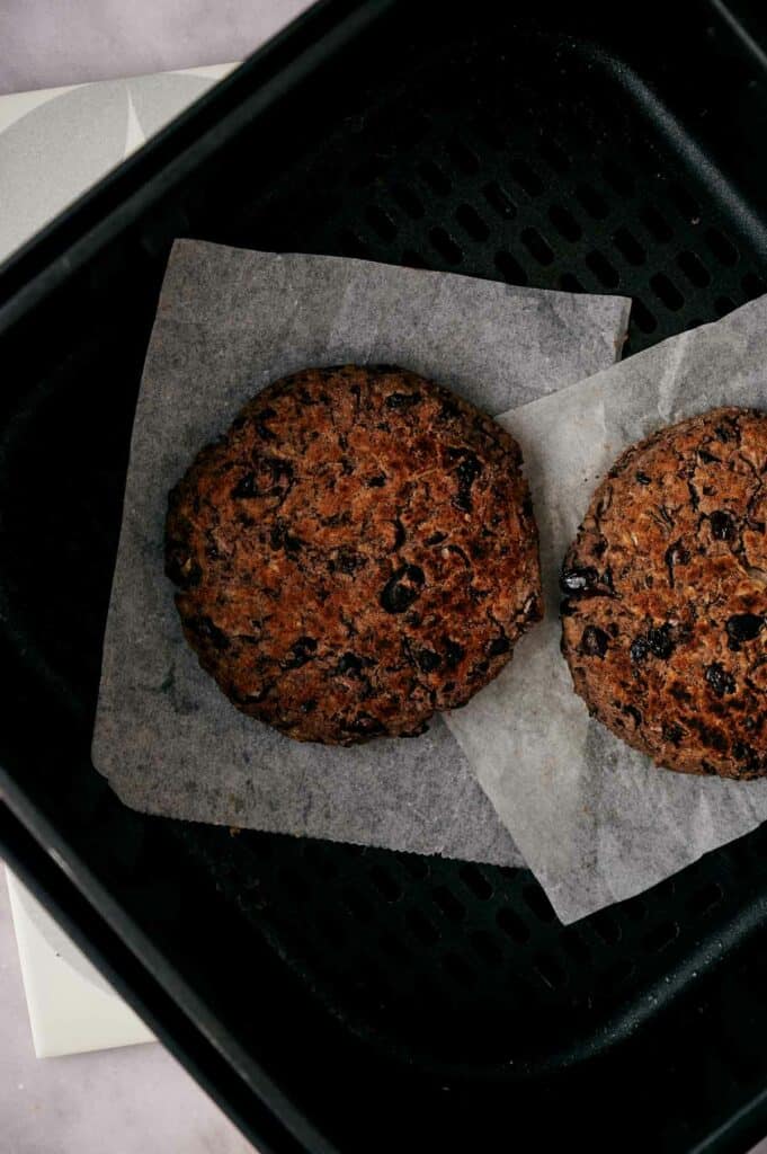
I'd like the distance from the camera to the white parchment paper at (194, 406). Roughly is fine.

44 centimetres

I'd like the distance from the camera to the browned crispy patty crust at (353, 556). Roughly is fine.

41 centimetres

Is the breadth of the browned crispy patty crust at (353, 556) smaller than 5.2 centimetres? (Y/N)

N

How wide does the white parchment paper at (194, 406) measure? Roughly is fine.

13 centimetres

